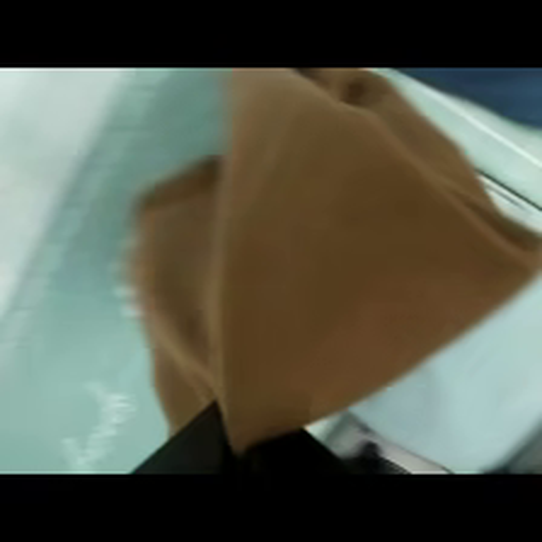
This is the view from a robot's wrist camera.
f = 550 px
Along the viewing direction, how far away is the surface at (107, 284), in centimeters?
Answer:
50.6
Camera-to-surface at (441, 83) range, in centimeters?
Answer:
42.1
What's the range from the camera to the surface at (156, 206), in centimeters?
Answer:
47.1
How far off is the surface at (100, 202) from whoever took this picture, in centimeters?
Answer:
49.0
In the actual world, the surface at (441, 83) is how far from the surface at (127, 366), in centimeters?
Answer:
35.7
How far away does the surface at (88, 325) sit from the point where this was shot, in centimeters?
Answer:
51.8
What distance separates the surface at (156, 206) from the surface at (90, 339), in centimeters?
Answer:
14.4
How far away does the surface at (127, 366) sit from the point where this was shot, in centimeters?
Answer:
52.1
